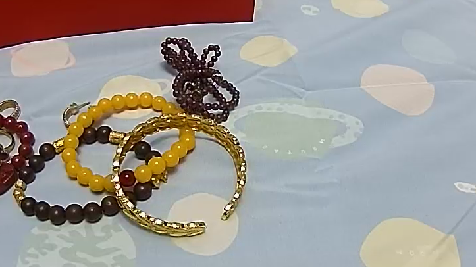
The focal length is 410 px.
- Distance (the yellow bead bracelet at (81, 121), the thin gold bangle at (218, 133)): 6.7 cm
